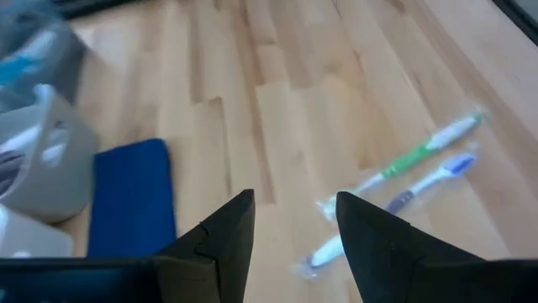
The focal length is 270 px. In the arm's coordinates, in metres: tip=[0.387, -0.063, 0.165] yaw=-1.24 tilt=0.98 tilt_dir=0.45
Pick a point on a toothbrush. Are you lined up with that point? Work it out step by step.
Toothbrush: pixel (452, 133)
Going straight down, the gripper lands at: (314, 277)
Gap right in the picture ≈ 0.147 m
Gap up in the picture ≈ 0.123 m
Picture right, in the arm's axes = (cos(yaw), sin(yaw)) = (cos(-1.24), sin(-1.24)) = (0.325, -0.946)
Picture up, in the arm's axes = (-sin(yaw), cos(yaw)) = (0.946, 0.325)
Move = gap right × picture right + gap up × picture up = 0.147 × (0.325, -0.946) + 0.123 × (0.946, 0.325) = (0.164, -0.099) m
New position = tip + move = (0.387, -0.063) + (0.164, -0.099) = (0.551, -0.162) m
Distance to move = √(0.164² + (-0.099)²) = 0.192 m
Lined up (within 0.02 m)? 0.192 ≥ 0.02, so no
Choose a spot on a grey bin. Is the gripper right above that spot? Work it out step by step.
Grey bin: pixel (49, 194)
Going straight down, the gripper lands at: (314, 277)
Gap right in the picture ≈ -0.250 m
Gap up in the picture ≈ 0.072 m
Picture right, in the arm's axes = (cos(yaw), sin(yaw)) = (cos(-1.24), sin(-1.24)) = (0.325, -0.946)
Picture up, in the arm's axes = (-sin(yaw), cos(yaw)) = (0.946, 0.325)
Move = gap right × picture right + gap up × picture up = -0.250 × (0.325, -0.946) + 0.072 × (0.946, 0.325) = (-0.013, 0.260) m
New position = tip + move = (0.387, -0.063) + (-0.013, 0.260) = (0.374, 0.197) m
Distance to move = √((-0.013)² + 0.260²) = 0.260 m
Lined up (within 0.02 m)? 0.260 ≥ 0.02, so no
